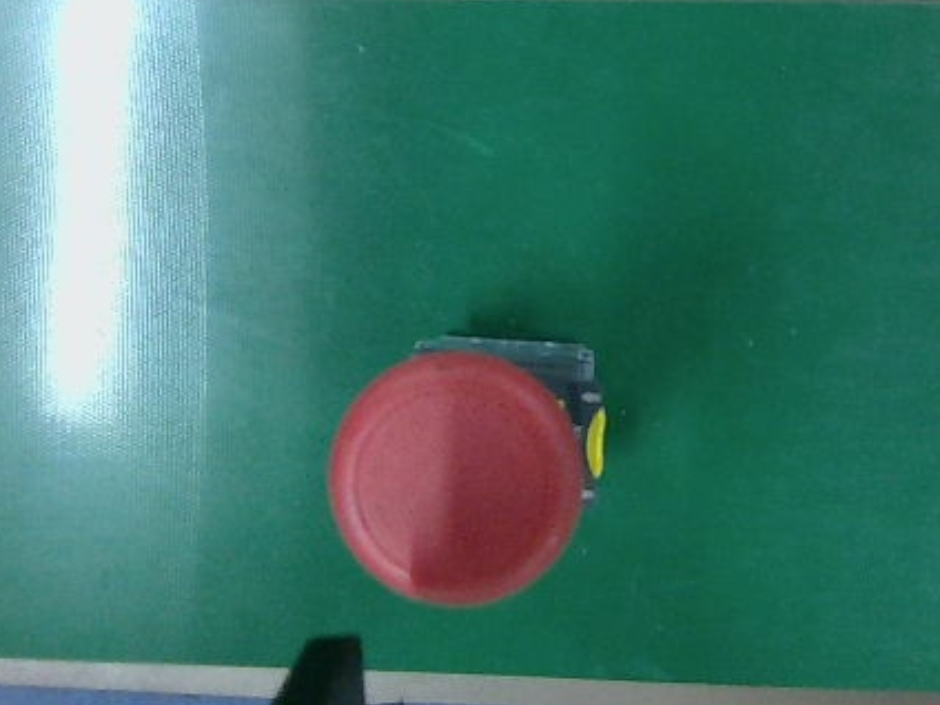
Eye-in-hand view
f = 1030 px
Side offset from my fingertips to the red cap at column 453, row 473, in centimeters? left 3.3
